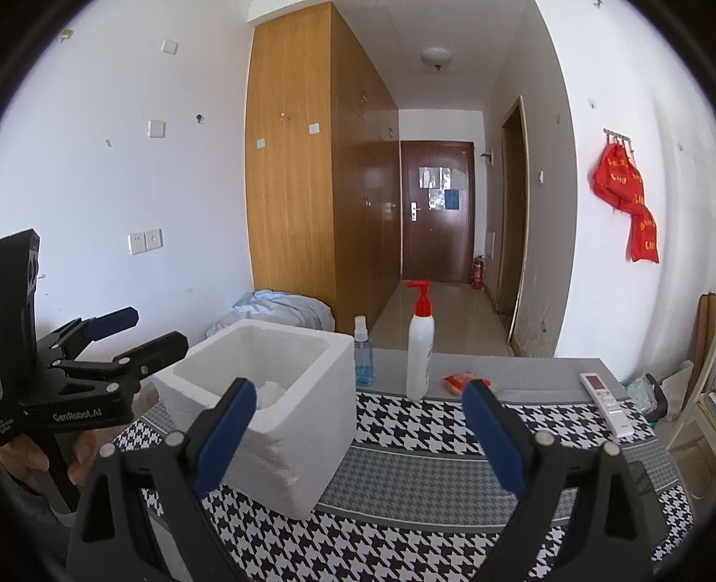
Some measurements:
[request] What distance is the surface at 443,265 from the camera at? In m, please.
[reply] 3.732 m
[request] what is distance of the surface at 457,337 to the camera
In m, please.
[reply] 2.226 m
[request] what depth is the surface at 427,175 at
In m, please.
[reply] 3.379 m
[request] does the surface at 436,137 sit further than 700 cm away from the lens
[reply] Nope
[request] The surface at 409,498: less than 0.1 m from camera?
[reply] Nope
